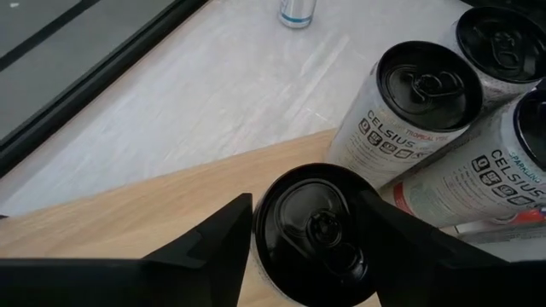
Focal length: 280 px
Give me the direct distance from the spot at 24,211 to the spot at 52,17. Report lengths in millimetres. about 1603 mm
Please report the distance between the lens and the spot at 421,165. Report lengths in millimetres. about 210 mm
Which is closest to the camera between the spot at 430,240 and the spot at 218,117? the spot at 430,240
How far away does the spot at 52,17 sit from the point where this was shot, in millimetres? about 1388 mm
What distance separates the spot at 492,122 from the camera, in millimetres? about 143 mm
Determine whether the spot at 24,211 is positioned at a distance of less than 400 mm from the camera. yep
